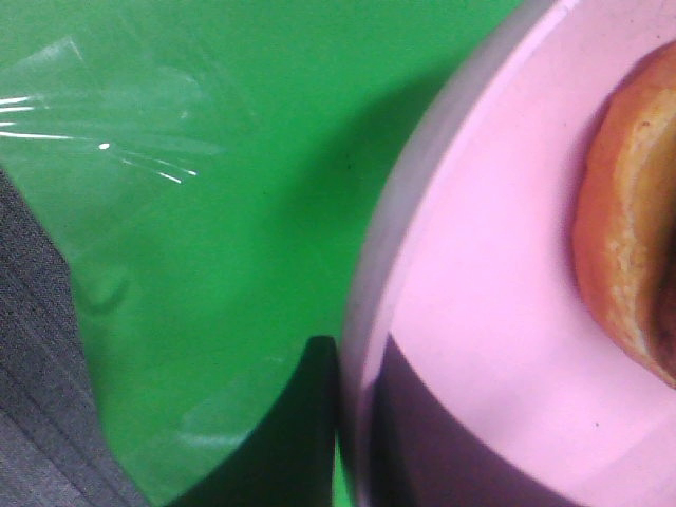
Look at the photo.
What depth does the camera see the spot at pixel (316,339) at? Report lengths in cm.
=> 11.3 cm from the camera.
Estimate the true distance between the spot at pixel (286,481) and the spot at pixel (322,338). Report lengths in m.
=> 0.050 m
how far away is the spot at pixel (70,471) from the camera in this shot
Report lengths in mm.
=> Approximately 752 mm.
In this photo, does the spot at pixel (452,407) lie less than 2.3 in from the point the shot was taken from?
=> No
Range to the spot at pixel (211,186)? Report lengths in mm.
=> 192 mm.
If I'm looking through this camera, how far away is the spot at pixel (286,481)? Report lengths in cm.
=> Close to 6.4 cm.
